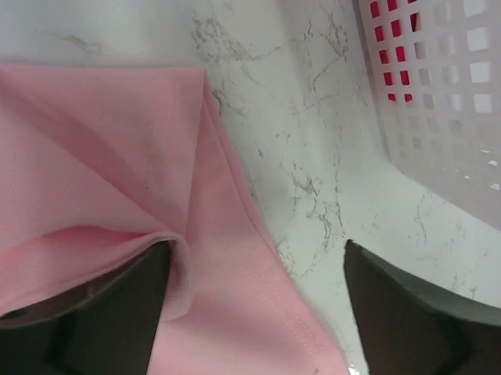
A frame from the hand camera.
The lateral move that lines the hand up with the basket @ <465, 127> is 3.2 in right.
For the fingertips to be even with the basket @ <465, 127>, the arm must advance 0.8 in.
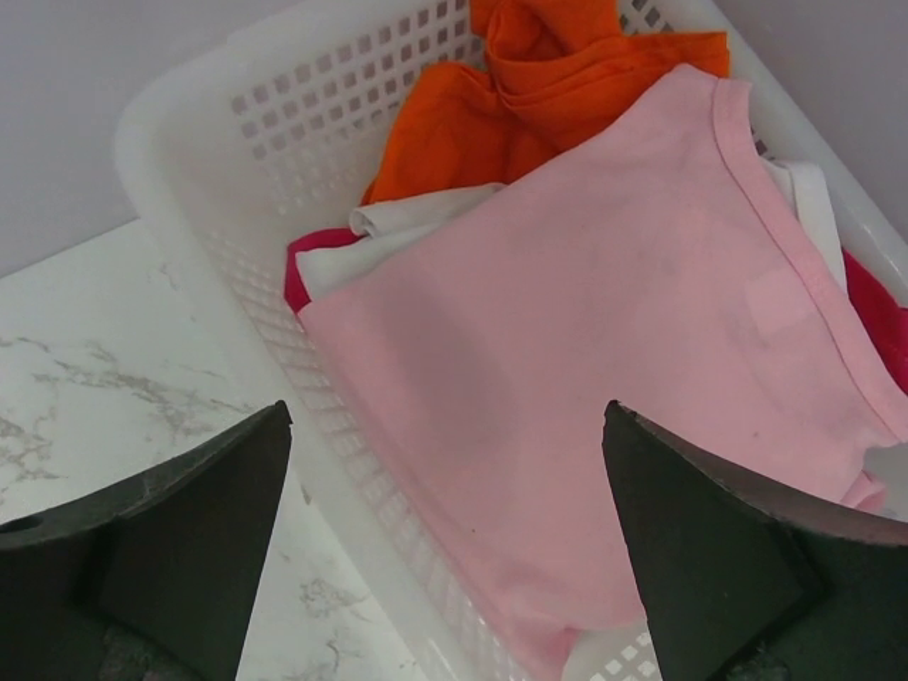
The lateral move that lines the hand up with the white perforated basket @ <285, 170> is 3.0 in left.
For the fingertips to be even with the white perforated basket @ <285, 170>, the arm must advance 6.0 in.
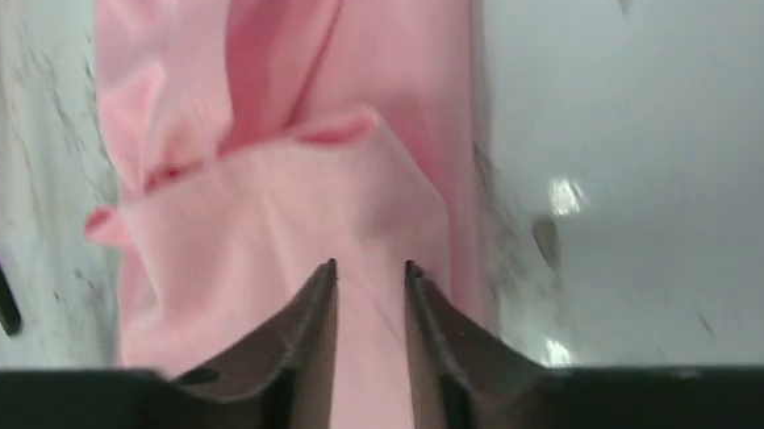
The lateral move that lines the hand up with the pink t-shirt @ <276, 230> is 1.3 in left.
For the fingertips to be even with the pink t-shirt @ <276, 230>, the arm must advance 1.2 in.
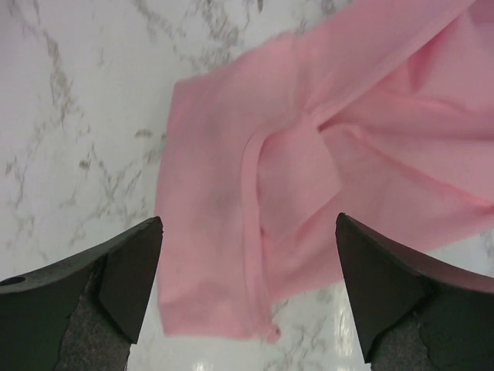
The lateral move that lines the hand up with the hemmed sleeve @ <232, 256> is 0.5 in left.
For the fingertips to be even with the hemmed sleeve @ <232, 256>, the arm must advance 1.4 in.
